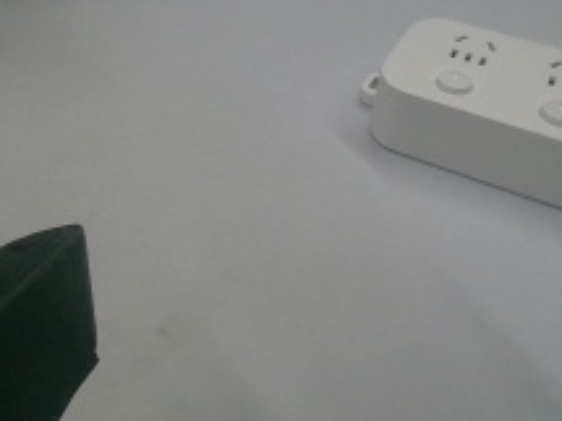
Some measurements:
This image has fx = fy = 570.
(1) how far away is the point at (466, 150) from the camera in this shot
Solution: 0.22 m
(2) how far away is the point at (299, 124) from the camera in this shot
Solution: 0.26 m
(3) how far away is the point at (513, 142) from the camera in this shot
Solution: 0.21 m
